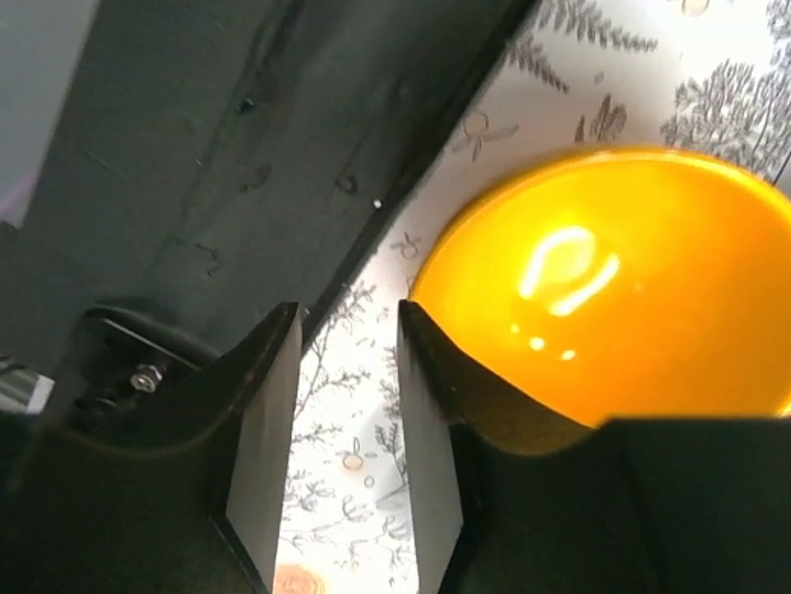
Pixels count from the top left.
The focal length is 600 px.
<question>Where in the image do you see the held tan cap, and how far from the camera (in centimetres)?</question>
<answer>I can't find the held tan cap in this picture.</answer>
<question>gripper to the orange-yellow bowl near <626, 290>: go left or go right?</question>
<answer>Right</answer>
